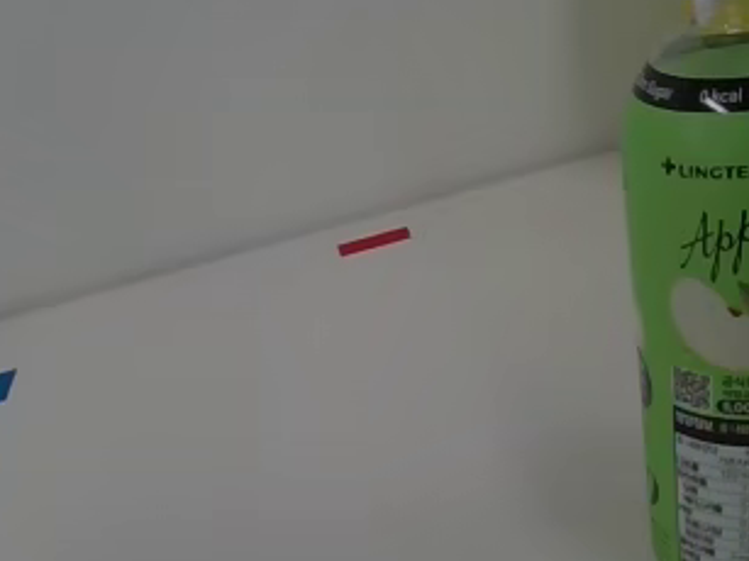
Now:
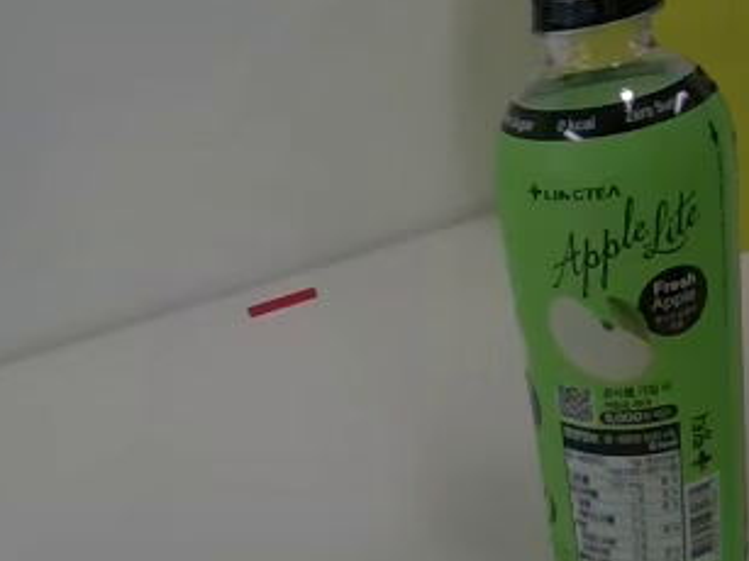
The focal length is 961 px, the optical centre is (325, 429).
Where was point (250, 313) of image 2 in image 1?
[340, 251]
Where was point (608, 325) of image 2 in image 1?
[736, 311]
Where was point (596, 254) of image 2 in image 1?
[730, 237]
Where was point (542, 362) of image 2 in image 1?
[659, 343]
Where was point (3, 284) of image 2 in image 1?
[97, 211]
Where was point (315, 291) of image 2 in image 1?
[409, 231]
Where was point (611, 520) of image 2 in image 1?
[718, 509]
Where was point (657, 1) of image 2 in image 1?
out of view
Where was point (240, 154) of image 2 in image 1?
[340, 85]
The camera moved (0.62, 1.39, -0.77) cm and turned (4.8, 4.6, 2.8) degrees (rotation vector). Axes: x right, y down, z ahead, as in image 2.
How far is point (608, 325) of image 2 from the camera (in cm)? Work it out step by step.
In image 1: (736, 311)
Lens distortion: small
Corrected for the turn = (736, 311) rotated by (-4.8, -4.6, -2.8) degrees = (641, 377)
Disparity in y = 377 - 325 = 52 px
Pixels from centre = 377 - 429 = -52 px
Depth = (focal length * move down - pixels from centre * move ahead) / disparity = (961 * 1.39 - (-52) * (-0.77)) / 52 = (1335.79 - 40.04) / 52 = 1295.75 / 52 = 24.9 cm
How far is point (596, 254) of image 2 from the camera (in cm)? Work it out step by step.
In image 1: (730, 237)
Lens distortion: small
Corrected for the turn = (730, 237) rotated by (-4.8, -4.6, -2.8) degrees = (630, 307)
Disparity in y = 307 - 254 = 53 px
Pixels from centre = 307 - 429 = -122 px
Depth = (focal length * move down - pixels from centre * move ahead) / disparity = (961 * 1.39 - (-122) * (-0.77)) / 53 = (1335.79 - 93.94) / 53 = 1241.85 / 53 = 23.4 cm
